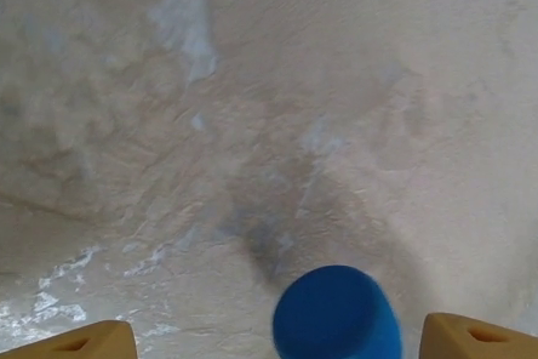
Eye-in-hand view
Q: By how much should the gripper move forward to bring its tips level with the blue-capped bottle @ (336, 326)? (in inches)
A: 0.5 inches
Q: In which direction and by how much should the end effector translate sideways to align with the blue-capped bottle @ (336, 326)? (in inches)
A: Right by 0.6 inches
